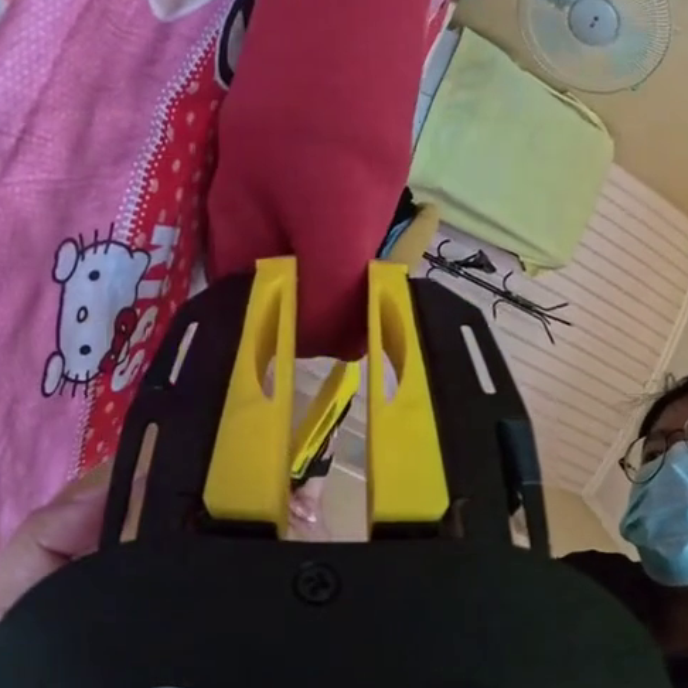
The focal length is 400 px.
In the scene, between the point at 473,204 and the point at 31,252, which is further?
the point at 473,204

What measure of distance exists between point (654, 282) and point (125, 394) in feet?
10.481

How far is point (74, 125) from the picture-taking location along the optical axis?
125 mm

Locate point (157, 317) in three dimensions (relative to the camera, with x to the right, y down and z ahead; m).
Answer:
(-0.125, -0.015, 0.253)

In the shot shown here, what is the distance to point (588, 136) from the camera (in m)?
1.831

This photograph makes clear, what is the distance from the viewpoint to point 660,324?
7.974ft

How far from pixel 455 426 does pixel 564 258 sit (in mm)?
2357

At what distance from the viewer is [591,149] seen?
6.093 ft

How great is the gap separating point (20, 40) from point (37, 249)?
0.087 metres

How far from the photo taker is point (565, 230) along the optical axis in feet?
6.514

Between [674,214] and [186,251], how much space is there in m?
3.278

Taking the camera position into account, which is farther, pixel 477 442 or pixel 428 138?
pixel 428 138

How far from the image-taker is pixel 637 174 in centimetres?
212.6

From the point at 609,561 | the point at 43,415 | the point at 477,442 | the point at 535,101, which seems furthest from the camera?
the point at 535,101

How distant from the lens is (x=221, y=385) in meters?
0.084

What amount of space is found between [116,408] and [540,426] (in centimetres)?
279.3

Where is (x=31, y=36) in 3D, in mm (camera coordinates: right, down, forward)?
(-111, -102, 85)

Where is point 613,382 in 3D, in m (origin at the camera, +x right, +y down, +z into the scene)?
(1.956, 0.351, 2.561)

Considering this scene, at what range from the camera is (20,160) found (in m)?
0.110

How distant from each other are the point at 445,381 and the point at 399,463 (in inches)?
0.88

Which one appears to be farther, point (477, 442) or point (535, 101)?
point (535, 101)

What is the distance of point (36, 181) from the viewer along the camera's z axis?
0.400 ft

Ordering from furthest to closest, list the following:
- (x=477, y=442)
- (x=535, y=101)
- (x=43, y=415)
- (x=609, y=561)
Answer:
(x=535, y=101)
(x=609, y=561)
(x=43, y=415)
(x=477, y=442)
